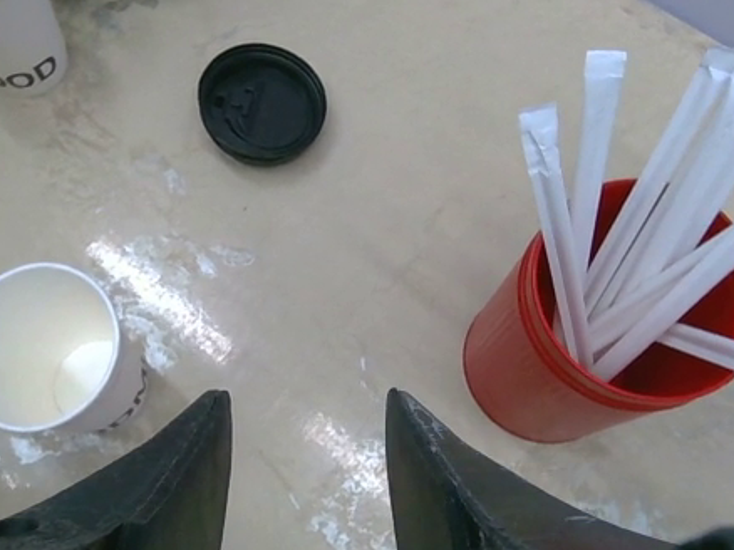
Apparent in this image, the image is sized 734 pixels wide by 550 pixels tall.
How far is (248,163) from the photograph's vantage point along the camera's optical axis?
0.485 m

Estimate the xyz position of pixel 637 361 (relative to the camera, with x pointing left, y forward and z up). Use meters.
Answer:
(-0.158, 0.397, -0.051)

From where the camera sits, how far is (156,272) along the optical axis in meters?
0.452

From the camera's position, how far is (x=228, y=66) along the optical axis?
492 millimetres

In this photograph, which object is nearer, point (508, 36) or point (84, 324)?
point (84, 324)

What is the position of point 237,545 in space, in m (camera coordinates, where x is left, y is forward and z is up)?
(0.080, 0.391, -0.167)

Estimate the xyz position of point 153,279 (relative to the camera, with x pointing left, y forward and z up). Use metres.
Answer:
(0.149, 0.451, -0.003)

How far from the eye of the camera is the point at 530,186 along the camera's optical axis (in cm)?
49.3

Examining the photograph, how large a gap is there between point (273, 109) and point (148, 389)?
222 millimetres

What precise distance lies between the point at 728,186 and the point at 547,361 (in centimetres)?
10.7

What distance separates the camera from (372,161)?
0.493 meters

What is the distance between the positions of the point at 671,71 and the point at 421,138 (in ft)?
0.669

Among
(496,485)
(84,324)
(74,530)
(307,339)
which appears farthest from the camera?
(307,339)

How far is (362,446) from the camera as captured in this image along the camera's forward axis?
0.418m

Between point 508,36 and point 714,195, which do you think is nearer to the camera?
point 714,195

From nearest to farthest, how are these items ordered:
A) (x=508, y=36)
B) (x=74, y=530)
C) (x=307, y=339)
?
(x=74, y=530) < (x=307, y=339) < (x=508, y=36)

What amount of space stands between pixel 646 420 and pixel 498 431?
9.7cm

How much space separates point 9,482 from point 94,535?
40.2 cm

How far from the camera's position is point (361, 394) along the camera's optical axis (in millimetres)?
430

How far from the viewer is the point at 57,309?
366 millimetres

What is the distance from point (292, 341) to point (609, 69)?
0.255 m

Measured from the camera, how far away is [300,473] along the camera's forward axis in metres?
0.409

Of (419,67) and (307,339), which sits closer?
(307,339)
